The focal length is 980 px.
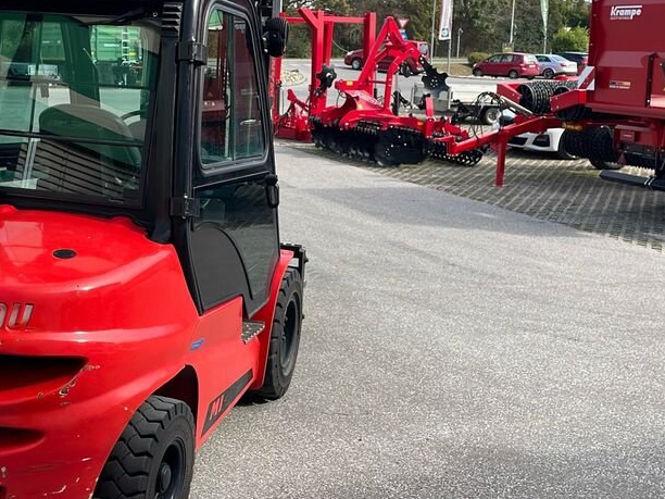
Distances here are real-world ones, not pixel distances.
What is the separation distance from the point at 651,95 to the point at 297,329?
7560 mm

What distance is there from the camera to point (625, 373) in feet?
20.3

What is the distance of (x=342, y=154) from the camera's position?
673 inches

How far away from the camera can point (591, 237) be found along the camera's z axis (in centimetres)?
1076

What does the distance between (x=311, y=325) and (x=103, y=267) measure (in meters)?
3.65

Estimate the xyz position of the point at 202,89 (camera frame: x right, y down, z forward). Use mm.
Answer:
(-503, -620, 3773)

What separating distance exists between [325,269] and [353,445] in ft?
12.7

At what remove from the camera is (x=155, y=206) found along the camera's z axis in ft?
11.9

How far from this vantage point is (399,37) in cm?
1695

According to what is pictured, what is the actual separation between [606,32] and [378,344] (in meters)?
7.34

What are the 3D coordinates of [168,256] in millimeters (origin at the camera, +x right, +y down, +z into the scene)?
(-597, 24, 3551)

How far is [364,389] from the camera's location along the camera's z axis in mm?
5573

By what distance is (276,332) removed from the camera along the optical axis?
4893 mm

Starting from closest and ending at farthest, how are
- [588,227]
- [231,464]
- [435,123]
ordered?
[231,464] < [588,227] < [435,123]

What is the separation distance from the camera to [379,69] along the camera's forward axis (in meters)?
18.1

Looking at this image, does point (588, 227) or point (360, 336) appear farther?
point (588, 227)

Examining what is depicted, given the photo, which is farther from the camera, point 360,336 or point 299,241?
point 299,241

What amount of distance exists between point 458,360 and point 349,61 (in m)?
37.5

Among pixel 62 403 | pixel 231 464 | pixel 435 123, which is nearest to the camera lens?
pixel 62 403

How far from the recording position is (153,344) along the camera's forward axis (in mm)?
3341

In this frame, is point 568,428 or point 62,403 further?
point 568,428

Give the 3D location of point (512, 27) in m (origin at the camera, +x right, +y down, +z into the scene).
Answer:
(11.52, -14.34, 65.05)

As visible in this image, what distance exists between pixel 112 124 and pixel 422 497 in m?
2.03
